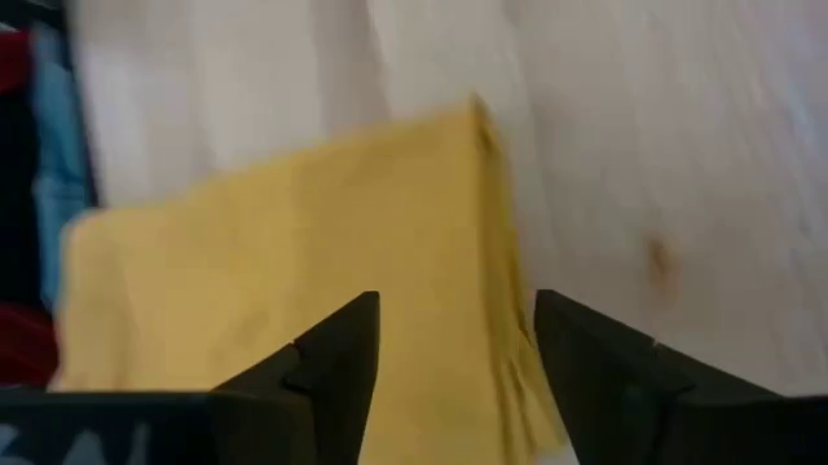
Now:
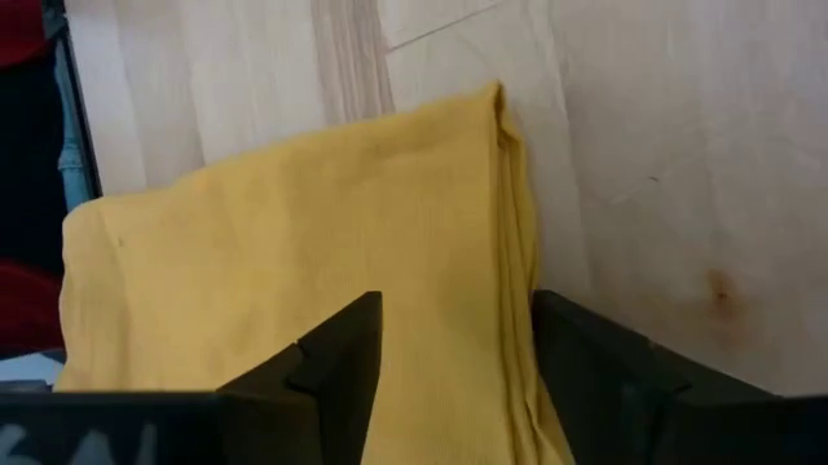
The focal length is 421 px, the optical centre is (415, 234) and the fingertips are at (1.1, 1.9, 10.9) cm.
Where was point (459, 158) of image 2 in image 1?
[448, 165]
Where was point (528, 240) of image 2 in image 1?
[508, 235]
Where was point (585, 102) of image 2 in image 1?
[547, 110]
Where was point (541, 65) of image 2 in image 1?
[509, 78]
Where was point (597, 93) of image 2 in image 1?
[557, 102]
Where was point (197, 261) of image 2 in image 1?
[206, 265]
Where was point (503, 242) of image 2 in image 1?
[488, 240]
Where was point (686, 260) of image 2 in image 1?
[626, 226]
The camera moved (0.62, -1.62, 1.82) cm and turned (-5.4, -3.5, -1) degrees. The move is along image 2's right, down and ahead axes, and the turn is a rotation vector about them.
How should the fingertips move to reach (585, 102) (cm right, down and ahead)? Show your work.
In image 1: (547, 110)
Lens distortion: small
With the camera's turn undone = (547, 110) rotated by (5.4, 3.5, 1) degrees = (583, 65)
Parallax in y = 65 − 102 = -37 px
Pixels from centre = 65 − 234 = -169 px
Depth = (focal length × move down − pixels from centre × move ahead) / parallax = (421 × (-1.62) − (-169) × 1.82) / (-37) = (-682.02 − (-307.58)) / (-37) = -374.44 / (-37) = 10.1 cm
Right of the camera = (x − centre x) × depth / focal length = (585 − 415) × 10.1 / 421 = 4.1 cm
Down from the camera = (y − centre y) × depth / focal length = (102 − 234) × 10.1 / 421 = -3.2 cm
Offset = (right, down, depth) − fingertips = (4.1, -3.2, 10.1) − (1.1, 1.9, 10.9) = (3.0, -5.1, -0.8) cm
Would closing now pinch that exact spot? no
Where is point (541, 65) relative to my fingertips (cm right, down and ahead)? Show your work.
In image 1: (509, 78)
Lens distortion: small
With the camera's turn undone = (509, 78) rotated by (5.4, 3.5, 1) degrees = (544, 30)
Parallax in y = 30 − 65 = -35 px
Pixels from centre = 30 − 234 = -204 px
Depth = (focal length × move down − pixels from centre × move ahead) / parallax = (421 × (-1.62) − (-204) × 1.82) / (-35) = (-682.02 − (-371.28)) / (-35) = -310.74 / (-35) = 8.9 cm
Right of the camera = (x − centre x) × depth / focal length = (541 − 415) × 8.9 / 421 = 2.7 cm
Down from the camera = (y − centre y) × depth / focal length = (65 − 234) × 8.9 / 421 = -3.6 cm
Offset = (right, down, depth) − fingertips = (2.7, -3.6, 8.9) − (1.1, 1.9, 10.9) = (1.6, -5.5, -2.0) cm
Would closing now pinch that exact spot? no
